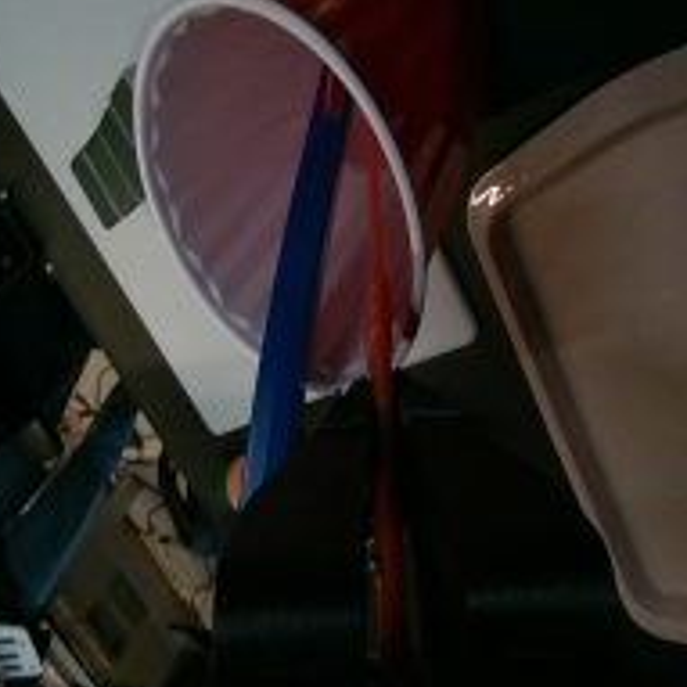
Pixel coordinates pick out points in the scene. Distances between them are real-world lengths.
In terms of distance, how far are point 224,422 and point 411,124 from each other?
0.347 metres

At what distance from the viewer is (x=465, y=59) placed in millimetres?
181

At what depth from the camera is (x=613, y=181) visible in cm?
21.0

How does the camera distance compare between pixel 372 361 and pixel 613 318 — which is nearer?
pixel 372 361

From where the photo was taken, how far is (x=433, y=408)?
11.6 centimetres

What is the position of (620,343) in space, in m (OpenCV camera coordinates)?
(0.119, 0.000, 0.239)

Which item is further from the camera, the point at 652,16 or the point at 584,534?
the point at 652,16

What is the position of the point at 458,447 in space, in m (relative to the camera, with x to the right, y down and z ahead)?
(0.020, 0.014, 0.100)

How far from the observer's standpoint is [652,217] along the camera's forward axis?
0.208 meters

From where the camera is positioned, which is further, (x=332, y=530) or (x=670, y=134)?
(x=670, y=134)

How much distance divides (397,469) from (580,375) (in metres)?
0.170

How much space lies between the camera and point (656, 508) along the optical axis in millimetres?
269

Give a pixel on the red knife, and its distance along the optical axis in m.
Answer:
(383, 422), 0.123 m

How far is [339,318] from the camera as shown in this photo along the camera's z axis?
19.0cm

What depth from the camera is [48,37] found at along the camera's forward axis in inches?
13.67

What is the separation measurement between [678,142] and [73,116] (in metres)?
0.350

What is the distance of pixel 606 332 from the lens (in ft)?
0.789

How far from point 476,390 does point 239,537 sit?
232mm
